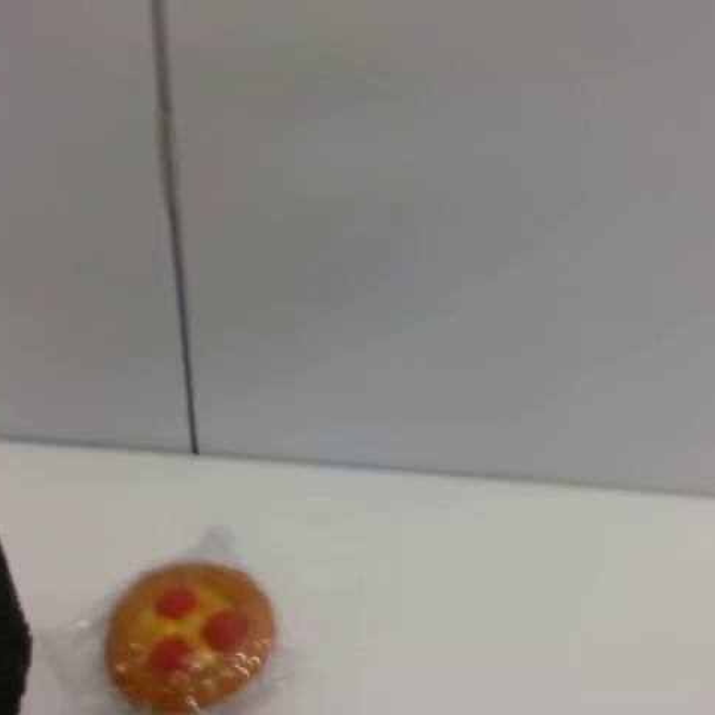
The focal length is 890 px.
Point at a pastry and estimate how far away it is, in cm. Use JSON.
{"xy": [189, 639], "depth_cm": 41.9}
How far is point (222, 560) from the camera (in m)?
0.49
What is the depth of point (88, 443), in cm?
54.3
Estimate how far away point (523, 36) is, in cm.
38.2
